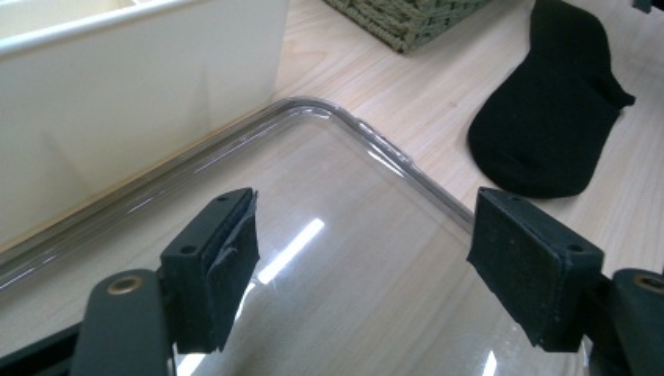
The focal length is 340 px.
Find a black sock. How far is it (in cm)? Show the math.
Position in the image: (547, 118)
Edge pixels: (506, 79), (609, 133)
Apparent size = √((609 − 506)² + (133 − 79)²) = 116 px
True size ≈ 7.9 cm
Distance from the camera = focal length × true size ÷ apparent size = 340 × 7.9 ÷ 116 = 23.2 cm
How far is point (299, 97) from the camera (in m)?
0.200
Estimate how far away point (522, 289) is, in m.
0.078
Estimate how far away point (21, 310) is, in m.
0.117
